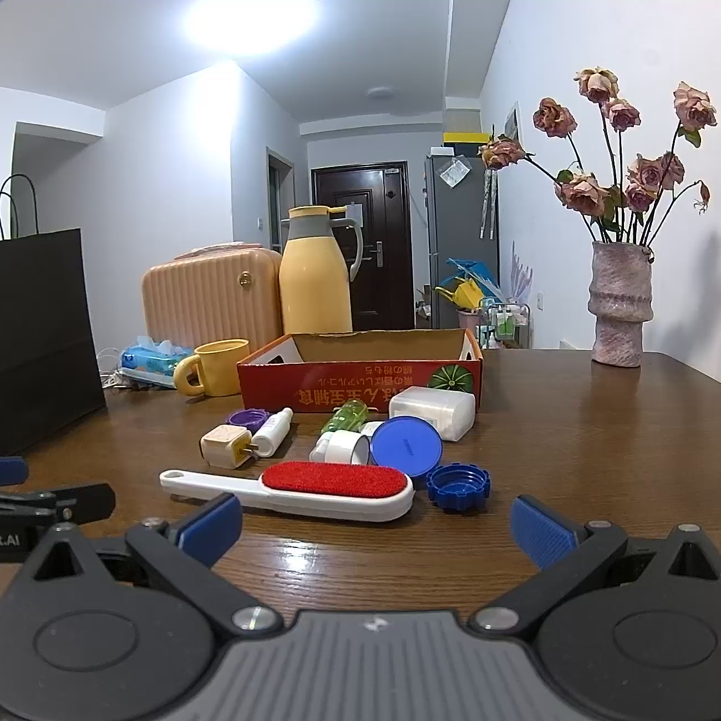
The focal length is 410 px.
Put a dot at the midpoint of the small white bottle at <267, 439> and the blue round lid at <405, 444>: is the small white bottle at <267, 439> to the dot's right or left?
Left
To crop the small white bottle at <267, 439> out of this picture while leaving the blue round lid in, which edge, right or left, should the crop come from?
Left
